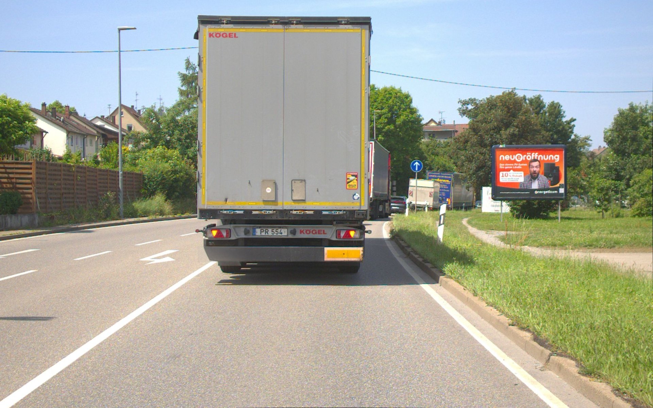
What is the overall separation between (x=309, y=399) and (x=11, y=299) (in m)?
8.09

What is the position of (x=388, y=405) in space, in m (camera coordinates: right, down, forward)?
(0.45, 1.44, 8.22)

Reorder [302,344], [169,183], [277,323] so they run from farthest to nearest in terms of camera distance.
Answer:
[169,183], [277,323], [302,344]

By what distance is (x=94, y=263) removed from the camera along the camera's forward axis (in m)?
22.1

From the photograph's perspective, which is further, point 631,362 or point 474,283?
point 474,283

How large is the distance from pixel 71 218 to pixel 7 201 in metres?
2.56

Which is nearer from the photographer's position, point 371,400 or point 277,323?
point 371,400

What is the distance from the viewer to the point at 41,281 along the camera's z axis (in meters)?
18.1

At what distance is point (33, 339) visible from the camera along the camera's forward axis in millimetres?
11412

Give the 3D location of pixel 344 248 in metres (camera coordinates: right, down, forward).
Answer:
(0.30, 0.71, 17.25)

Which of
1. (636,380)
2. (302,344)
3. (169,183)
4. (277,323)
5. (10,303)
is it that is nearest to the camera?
(636,380)

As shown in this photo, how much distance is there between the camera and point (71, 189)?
4114cm

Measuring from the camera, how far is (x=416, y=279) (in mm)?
18875

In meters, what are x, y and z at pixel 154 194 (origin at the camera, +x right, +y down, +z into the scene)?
(-8.24, -0.25, 56.54)

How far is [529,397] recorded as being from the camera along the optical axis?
8388 millimetres

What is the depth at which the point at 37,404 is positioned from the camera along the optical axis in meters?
8.10

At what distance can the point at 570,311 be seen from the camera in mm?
11823

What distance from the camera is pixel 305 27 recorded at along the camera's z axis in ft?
55.4

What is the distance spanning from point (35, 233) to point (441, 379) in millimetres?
25644

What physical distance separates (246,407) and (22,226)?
1161 inches

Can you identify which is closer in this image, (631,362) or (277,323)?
(631,362)

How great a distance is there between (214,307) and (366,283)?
13.2 ft

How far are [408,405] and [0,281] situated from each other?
11.2 metres
